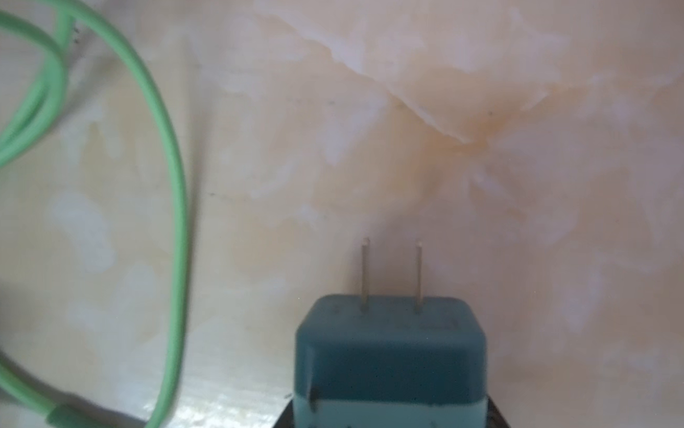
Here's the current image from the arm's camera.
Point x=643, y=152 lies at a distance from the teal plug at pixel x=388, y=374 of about 9.3 centimetres.
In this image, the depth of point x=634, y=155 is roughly 9.1 centimetres.
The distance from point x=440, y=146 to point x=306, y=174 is 4.1 centimetres.
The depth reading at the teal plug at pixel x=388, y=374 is 7.1 centimetres.
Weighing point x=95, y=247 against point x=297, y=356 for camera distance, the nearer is point x=297, y=356.
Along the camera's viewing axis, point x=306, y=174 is 10.8 centimetres out.
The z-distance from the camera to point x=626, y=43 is 9.0 centimetres.
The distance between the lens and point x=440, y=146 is 10.0 centimetres.
